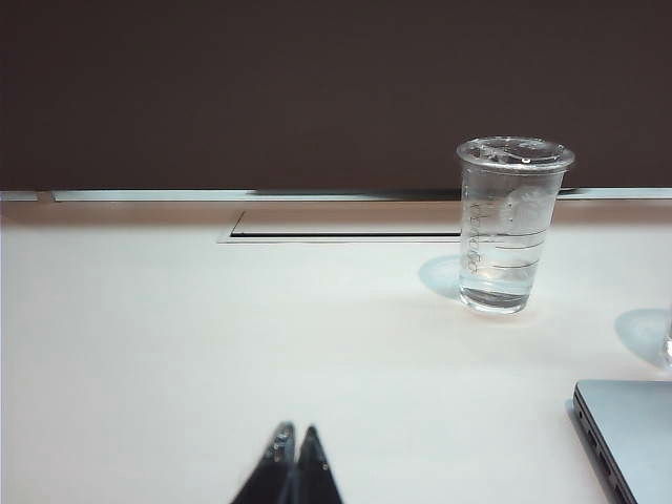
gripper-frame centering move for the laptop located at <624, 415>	right 18.4 centimeters / down 15.7 centimeters
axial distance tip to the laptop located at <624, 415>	15.2 centimeters
